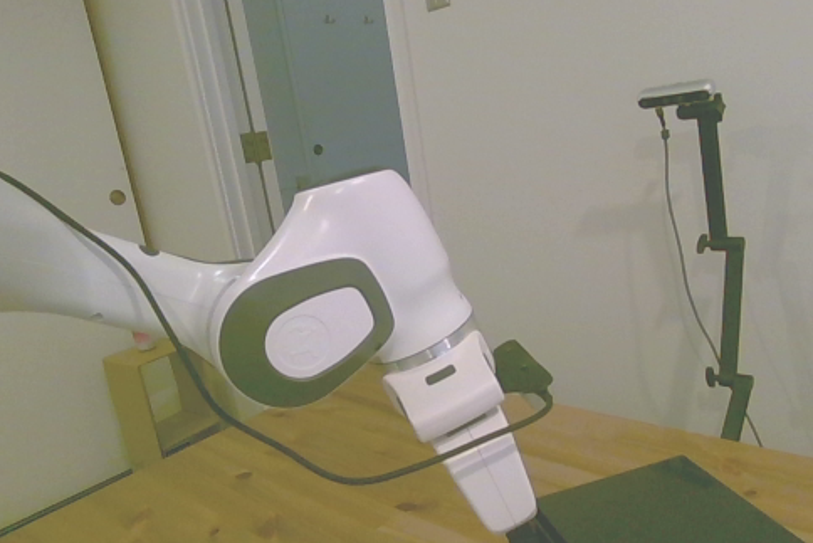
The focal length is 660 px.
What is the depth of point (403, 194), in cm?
45.0
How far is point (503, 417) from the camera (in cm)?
43.1
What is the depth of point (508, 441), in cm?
42.5
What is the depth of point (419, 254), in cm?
44.8
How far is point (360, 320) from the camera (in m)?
0.416
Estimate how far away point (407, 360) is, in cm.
45.8
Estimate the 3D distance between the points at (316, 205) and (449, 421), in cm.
16.4
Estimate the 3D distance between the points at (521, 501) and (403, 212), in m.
0.206
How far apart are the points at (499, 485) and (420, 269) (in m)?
0.151
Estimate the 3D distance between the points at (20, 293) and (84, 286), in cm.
4.2
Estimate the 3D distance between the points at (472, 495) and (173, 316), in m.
0.253
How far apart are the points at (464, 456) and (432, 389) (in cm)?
4.9
